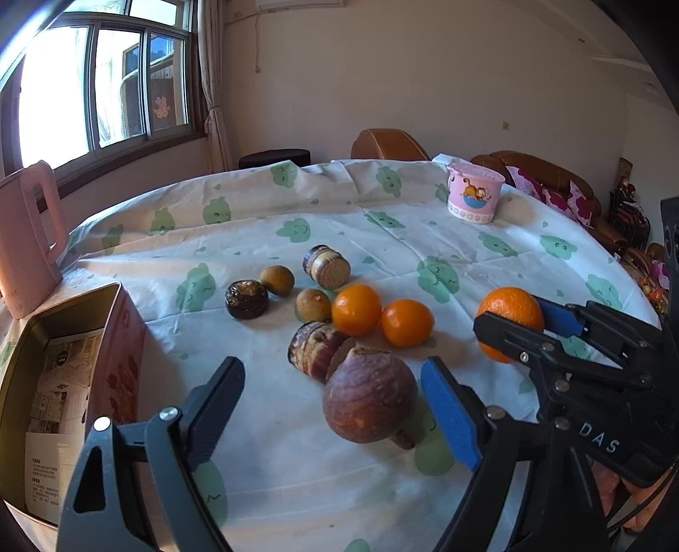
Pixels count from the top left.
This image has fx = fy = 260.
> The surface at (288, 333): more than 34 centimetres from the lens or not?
No.
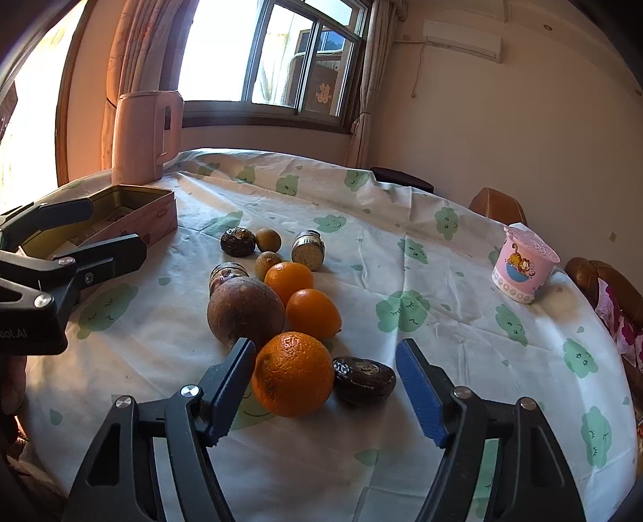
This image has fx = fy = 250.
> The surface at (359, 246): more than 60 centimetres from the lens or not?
No.
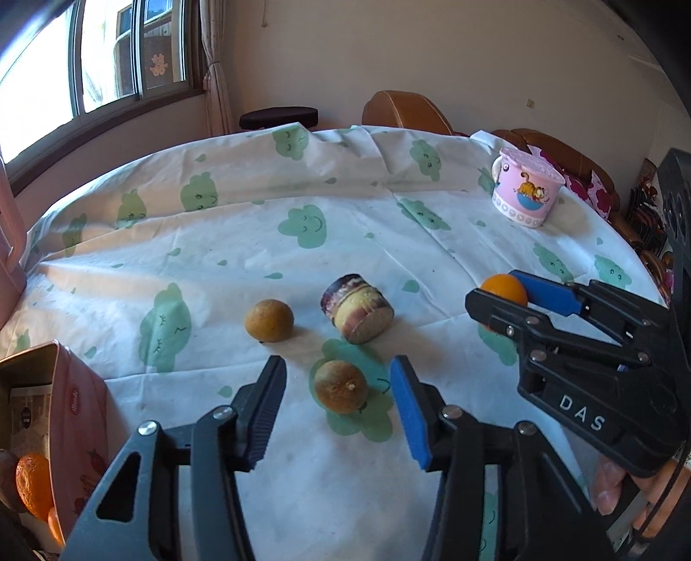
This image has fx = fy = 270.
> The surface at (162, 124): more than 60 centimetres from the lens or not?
Yes.
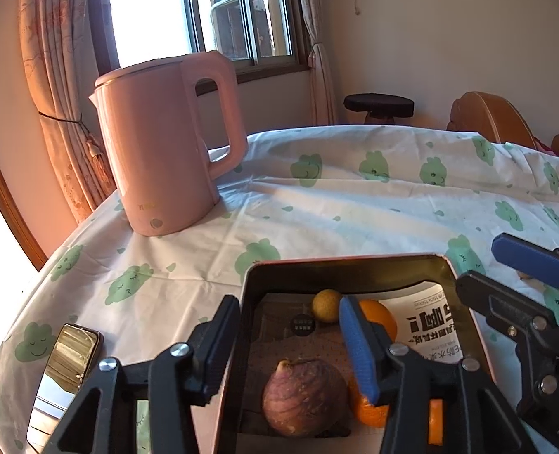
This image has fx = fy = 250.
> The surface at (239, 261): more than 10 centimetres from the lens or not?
Yes.
